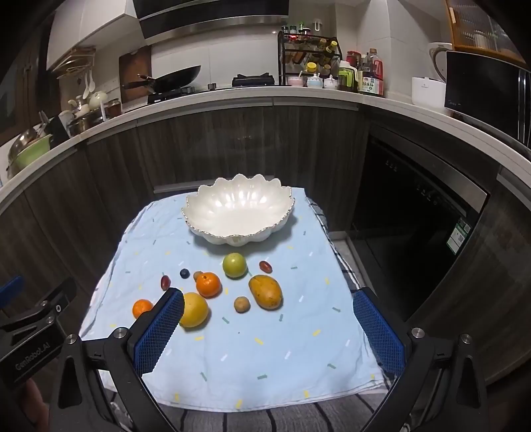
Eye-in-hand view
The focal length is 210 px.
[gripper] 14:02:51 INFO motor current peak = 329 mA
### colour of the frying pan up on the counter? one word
Black

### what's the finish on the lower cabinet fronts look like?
dark streaky wood grain

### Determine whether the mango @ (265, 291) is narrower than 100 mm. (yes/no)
Yes

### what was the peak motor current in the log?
The peak motor current was 329 mA.

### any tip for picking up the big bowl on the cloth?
Grip it gently by the rim and keep it level, since it looks like it could chip or break.

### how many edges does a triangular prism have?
nine edges

